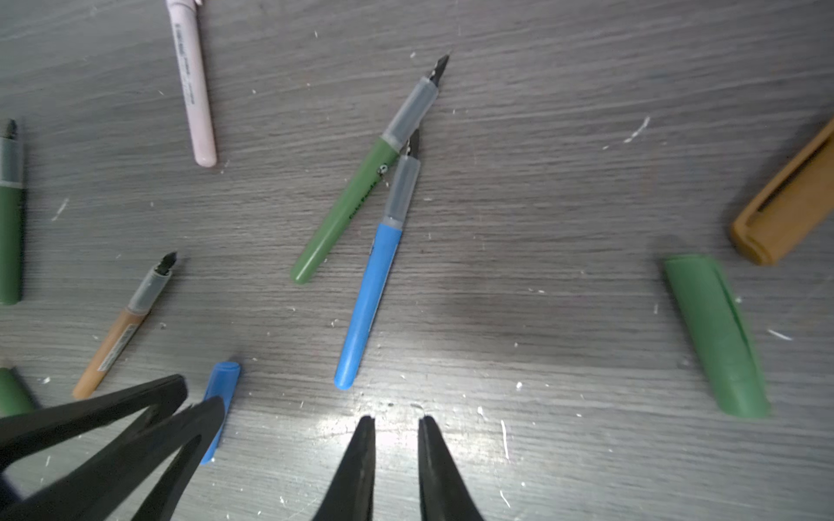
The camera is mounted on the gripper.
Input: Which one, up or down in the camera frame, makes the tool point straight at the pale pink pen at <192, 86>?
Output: Camera frame says up.
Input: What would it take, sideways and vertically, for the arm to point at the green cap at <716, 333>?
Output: 0.11 metres to the right and 0.02 metres up, then it's aligned.
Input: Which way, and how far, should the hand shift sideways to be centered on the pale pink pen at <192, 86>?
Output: Looks like 0.12 metres to the left.
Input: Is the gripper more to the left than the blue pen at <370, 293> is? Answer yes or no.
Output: No
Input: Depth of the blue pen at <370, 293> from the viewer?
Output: Maybe 0.14 metres.
